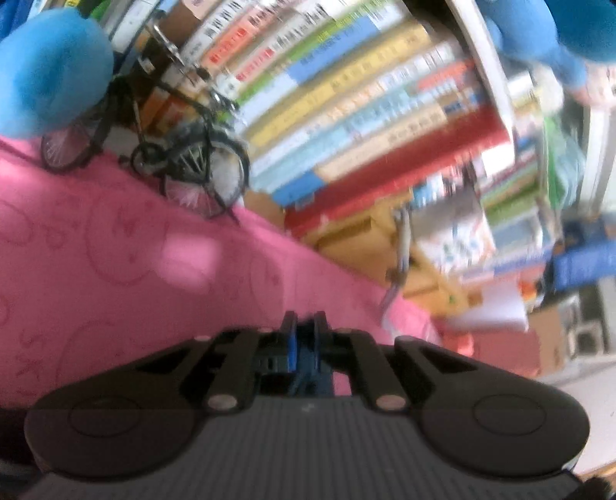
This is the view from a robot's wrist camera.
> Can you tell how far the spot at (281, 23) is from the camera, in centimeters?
13.0 cm
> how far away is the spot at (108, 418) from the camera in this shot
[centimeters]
4.5 cm
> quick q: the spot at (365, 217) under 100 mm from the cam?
no
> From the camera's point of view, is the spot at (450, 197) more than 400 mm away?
no
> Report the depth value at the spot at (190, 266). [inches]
7.4 in
